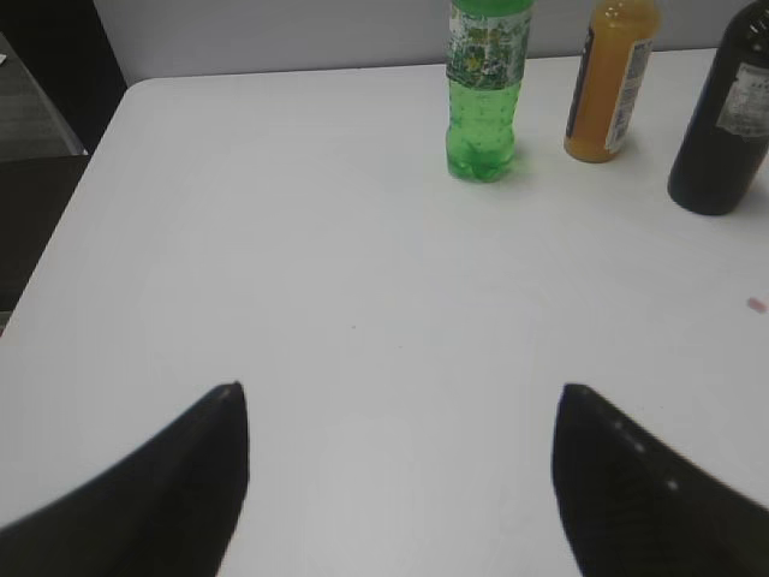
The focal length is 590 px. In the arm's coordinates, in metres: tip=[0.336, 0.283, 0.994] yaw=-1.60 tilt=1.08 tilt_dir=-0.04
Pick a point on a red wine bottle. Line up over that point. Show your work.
Red wine bottle: pixel (725, 147)
Going straight down, the gripper lands: below the image
Gap right in the image ≈ 0.243 m
Gap up in the image ≈ 0.300 m
Image right, in the arm's axes = (cos(yaw), sin(yaw)) = (cos(-1.60), sin(-1.60)) = (-0.029, -1.000)
Image up, in the arm's axes = (-sin(yaw), cos(yaw)) = (1.000, -0.029)
Move = gap right × image right + gap up × image up = 0.243 × (-0.029, -1.000) + 0.300 × (1.000, -0.029) = (0.293, -0.252) m
New position = tip + move = (0.336, 0.283) + (0.293, -0.252) = (0.629, 0.031) m
Length of the move = √(0.293² + (-0.252)²) = 0.386 m
Lined up to begin with (within 0.02 m)? 0.386 ≥ 0.02, so no
